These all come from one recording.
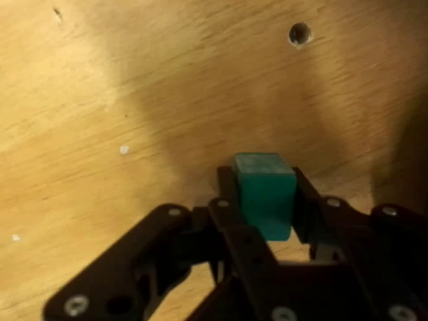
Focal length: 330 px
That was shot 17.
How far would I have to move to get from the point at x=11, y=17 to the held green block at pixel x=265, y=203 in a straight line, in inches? 5.6
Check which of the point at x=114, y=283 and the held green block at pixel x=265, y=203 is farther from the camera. held green block at pixel x=265, y=203
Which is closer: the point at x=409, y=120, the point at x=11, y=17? point at x=11, y=17
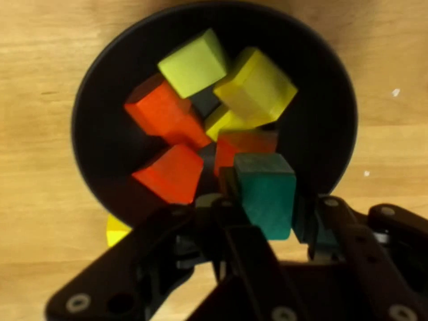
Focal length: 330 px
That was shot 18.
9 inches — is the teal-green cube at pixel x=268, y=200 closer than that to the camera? Yes.
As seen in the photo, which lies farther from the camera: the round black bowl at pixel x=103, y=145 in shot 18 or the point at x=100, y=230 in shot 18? point at x=100, y=230 in shot 18
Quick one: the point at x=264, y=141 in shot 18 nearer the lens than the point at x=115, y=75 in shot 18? No.
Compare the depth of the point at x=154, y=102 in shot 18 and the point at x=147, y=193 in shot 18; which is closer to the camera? point at x=154, y=102 in shot 18
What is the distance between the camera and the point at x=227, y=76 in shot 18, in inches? 8.2
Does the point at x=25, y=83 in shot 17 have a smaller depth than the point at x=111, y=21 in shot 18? Yes.
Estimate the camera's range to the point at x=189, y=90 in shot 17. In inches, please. 6.3
